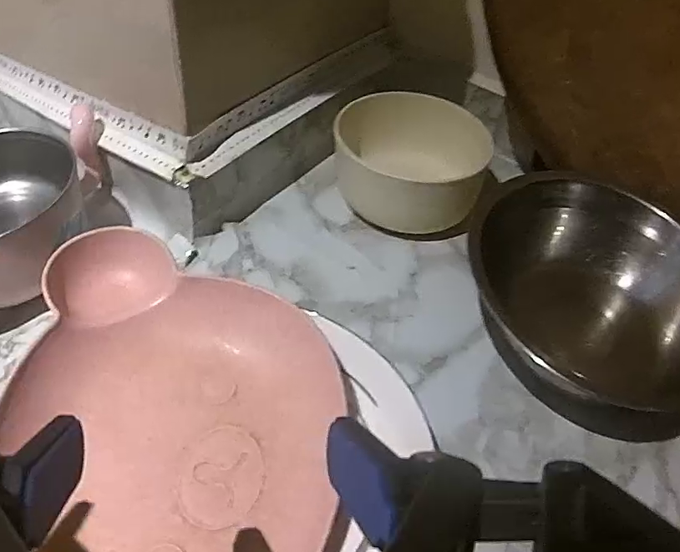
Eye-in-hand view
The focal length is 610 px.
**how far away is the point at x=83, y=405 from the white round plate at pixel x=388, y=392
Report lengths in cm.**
15.0

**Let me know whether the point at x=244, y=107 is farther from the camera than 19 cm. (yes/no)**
Yes

